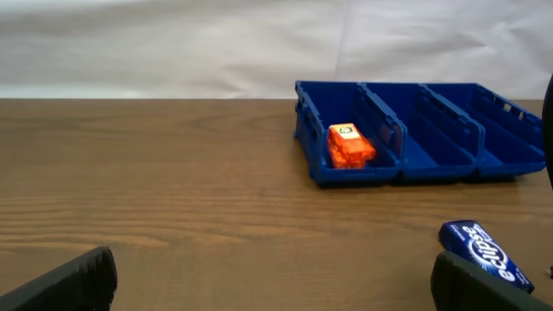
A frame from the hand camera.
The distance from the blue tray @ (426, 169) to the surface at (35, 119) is 57.2 centimeters.
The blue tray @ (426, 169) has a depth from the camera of 38.9 centimeters.
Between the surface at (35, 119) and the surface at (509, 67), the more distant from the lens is the surface at (509, 67).
